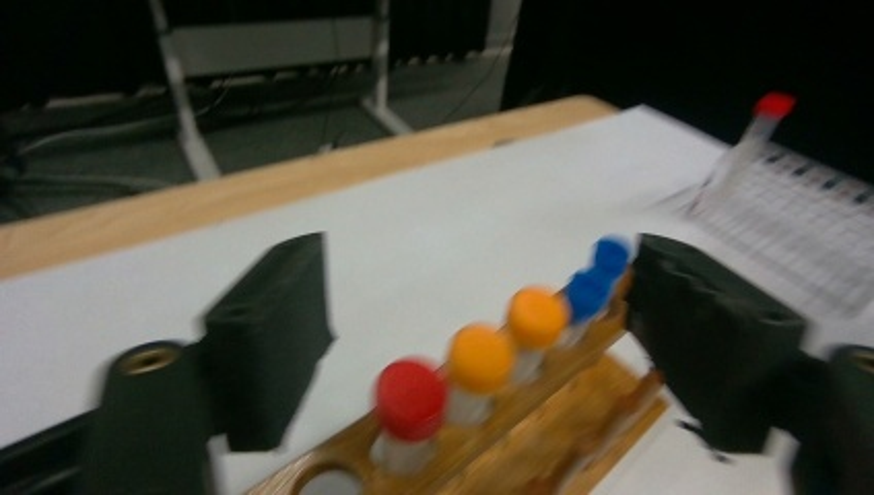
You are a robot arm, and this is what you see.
If the image were rotated 180 degrees in its own plane, which side of the red cap @ [411, 386] would the blue cap @ [586, 291] be on, left or right? left
To set a cup at the far right of the pair in the image, next to which object should it go, the blue cap @ [586, 291] or the red cap @ [411, 386]? the blue cap
A graduated filter darkens the photo progressively toward its bottom edge. Which of the red cap @ [411, 386] or the blue cap @ [586, 291] gets darkened more? the red cap
